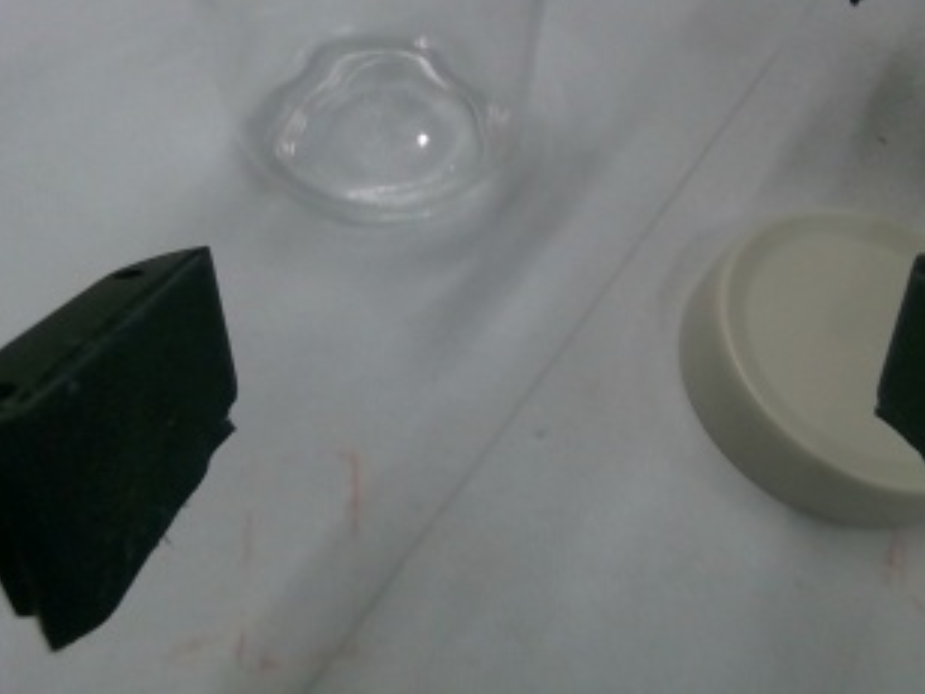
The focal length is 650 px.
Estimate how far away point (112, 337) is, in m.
0.07
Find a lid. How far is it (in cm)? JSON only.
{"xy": [818, 368], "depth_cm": 15.4}
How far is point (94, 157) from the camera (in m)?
0.18
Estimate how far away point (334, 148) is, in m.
0.20
